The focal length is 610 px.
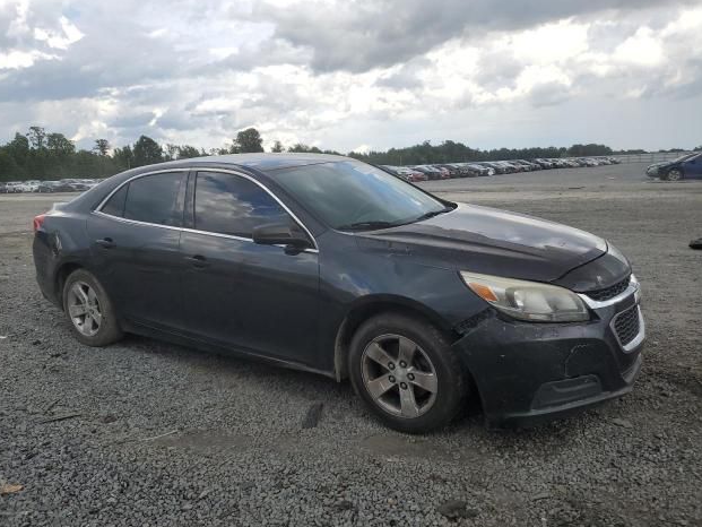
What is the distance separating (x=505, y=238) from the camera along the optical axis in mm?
3712

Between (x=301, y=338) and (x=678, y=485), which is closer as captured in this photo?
(x=678, y=485)

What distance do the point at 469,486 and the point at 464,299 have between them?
0.94 m

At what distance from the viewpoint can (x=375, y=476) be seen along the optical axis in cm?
314

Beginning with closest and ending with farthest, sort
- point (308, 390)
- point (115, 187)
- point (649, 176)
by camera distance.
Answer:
point (308, 390) < point (115, 187) < point (649, 176)

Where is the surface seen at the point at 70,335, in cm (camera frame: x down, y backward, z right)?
(67, -570, -262)

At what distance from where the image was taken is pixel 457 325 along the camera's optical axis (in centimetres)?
325

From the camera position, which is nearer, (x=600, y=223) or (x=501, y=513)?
(x=501, y=513)

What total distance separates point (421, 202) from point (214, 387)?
2096mm

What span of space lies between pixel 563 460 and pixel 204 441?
203cm

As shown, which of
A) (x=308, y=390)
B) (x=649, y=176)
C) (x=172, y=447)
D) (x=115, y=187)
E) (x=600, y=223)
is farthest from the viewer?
(x=649, y=176)

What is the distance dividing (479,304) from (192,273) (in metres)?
2.17

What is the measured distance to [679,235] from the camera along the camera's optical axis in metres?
10.5

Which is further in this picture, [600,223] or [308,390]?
[600,223]

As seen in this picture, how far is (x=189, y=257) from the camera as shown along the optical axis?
4396mm

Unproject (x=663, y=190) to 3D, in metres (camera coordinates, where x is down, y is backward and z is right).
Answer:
(-2.65, -22.18, 11.35)

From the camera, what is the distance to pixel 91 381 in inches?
180

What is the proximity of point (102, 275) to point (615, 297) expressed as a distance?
155 inches

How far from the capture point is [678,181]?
1100 inches

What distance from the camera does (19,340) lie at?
5619 mm

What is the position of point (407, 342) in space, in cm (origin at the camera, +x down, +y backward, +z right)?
(44, -343, 32)

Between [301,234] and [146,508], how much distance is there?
1.79 m

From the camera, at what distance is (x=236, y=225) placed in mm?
4263
